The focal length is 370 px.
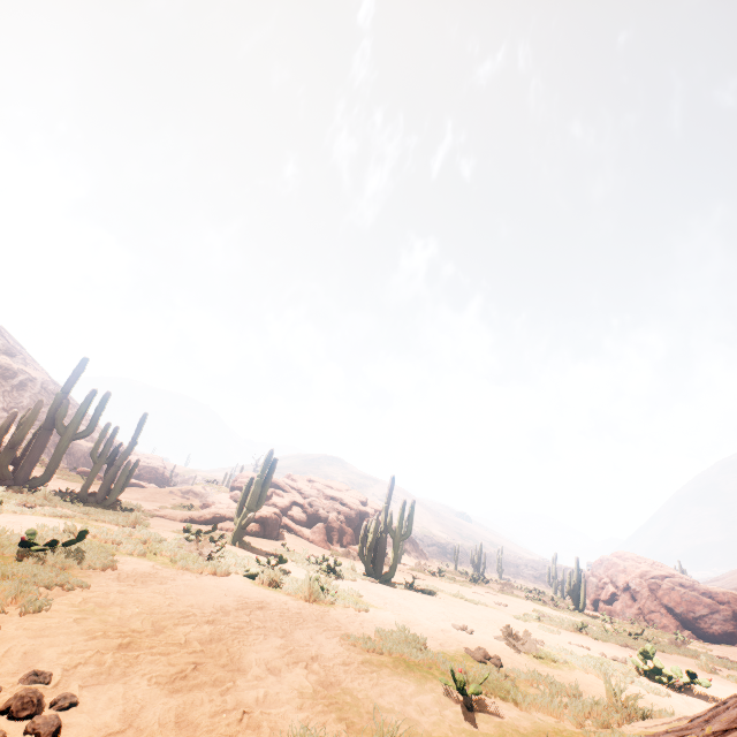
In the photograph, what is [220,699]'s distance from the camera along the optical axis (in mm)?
2812

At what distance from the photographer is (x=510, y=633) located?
288 inches

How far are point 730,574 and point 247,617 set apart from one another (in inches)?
3459

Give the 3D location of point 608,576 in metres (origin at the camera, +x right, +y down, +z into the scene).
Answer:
(18.87, 16.34, 28.97)

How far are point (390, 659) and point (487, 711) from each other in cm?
136

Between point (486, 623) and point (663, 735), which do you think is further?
point (486, 623)

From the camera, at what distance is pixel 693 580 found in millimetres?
27156

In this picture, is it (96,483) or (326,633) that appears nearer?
(326,633)

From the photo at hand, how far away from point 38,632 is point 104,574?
2691 millimetres

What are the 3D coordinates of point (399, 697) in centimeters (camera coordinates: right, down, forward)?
(30, 326, 366)

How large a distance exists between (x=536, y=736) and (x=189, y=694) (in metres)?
3.15

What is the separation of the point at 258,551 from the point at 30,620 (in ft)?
36.0

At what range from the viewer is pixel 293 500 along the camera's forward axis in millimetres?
26125

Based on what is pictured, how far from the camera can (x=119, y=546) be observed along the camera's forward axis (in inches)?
308

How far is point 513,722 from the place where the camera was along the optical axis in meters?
3.66

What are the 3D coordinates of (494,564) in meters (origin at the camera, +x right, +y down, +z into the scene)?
(22.82, 35.53, 66.69)

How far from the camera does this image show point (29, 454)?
1457cm

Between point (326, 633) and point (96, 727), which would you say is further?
point (326, 633)

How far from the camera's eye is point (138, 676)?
286 centimetres

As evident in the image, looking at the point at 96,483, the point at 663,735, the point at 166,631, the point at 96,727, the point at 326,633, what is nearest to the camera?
the point at 96,727

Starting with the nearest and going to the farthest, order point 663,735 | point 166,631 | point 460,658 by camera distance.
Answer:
point 663,735, point 166,631, point 460,658

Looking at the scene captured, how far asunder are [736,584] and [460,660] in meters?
74.9

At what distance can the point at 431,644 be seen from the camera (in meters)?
6.12
